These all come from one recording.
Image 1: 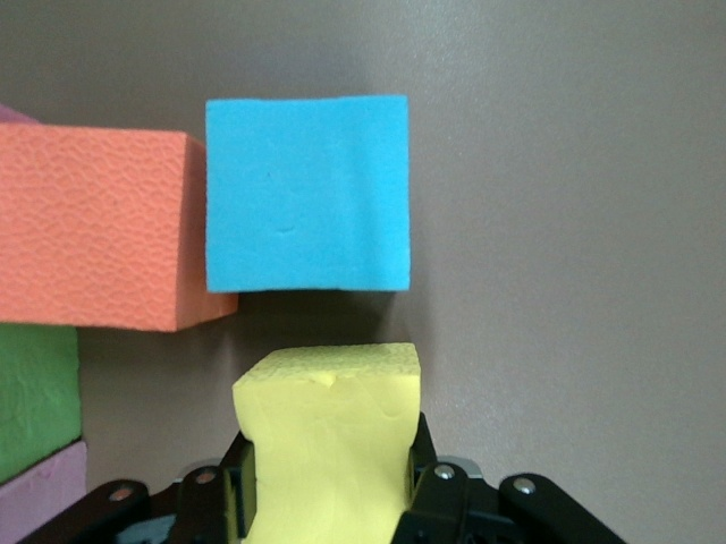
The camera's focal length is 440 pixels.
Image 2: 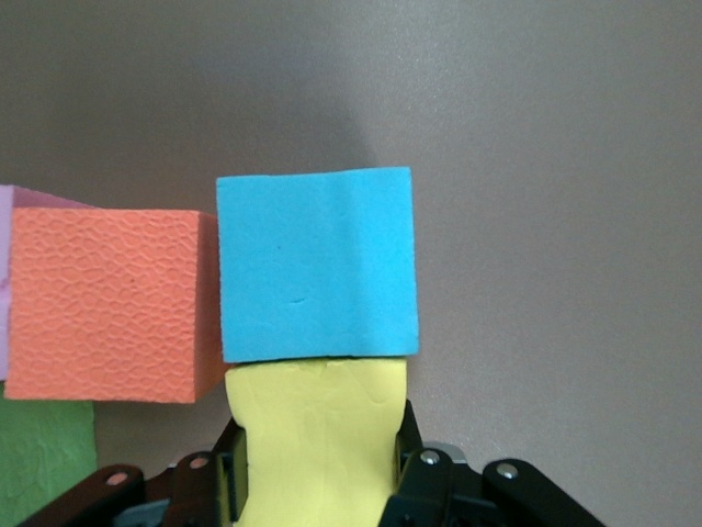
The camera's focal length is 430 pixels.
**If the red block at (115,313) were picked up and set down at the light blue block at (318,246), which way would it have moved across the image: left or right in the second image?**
right

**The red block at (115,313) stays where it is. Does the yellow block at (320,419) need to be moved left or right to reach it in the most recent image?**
left

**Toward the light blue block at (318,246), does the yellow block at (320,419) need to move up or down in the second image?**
up

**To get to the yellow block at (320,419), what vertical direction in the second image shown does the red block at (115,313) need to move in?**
down

